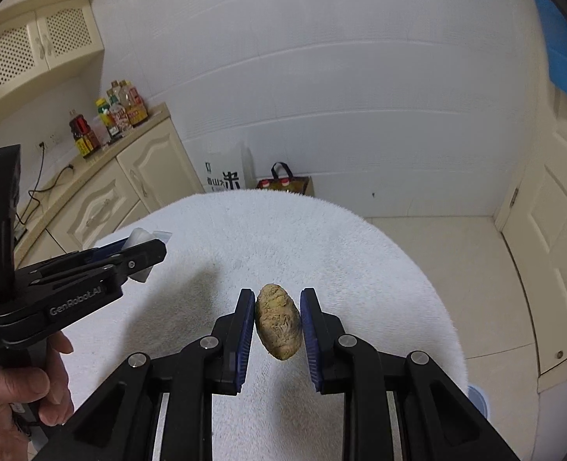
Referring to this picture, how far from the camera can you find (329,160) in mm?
1045

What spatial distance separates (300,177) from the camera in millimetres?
1124

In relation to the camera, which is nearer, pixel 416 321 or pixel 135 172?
pixel 416 321

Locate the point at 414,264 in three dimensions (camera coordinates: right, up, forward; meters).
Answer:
(0.126, -0.032, 0.205)

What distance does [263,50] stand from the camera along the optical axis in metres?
0.738

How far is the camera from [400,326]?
16.6 cm

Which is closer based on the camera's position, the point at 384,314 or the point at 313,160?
the point at 384,314

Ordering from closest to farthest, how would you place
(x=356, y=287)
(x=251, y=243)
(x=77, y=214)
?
1. (x=356, y=287)
2. (x=251, y=243)
3. (x=77, y=214)

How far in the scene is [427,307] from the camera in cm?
17.0

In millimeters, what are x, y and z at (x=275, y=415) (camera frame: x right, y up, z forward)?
(-4, -134, 136)

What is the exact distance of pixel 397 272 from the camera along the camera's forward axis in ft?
0.669

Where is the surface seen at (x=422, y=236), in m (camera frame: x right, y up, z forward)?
(0.695, -0.028, 1.055)

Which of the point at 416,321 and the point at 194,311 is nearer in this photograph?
the point at 416,321

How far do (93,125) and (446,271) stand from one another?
188.2 centimetres

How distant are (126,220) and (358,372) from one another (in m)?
0.975

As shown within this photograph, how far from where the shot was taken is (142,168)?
86.6 centimetres

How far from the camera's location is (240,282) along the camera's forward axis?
0.778 feet

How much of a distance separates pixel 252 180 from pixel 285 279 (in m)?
0.968

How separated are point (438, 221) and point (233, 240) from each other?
1.194 m

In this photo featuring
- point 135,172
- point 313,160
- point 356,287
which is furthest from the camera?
point 313,160

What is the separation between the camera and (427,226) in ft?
3.572

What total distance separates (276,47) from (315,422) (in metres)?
1.022

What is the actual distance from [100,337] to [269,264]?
0.234 metres
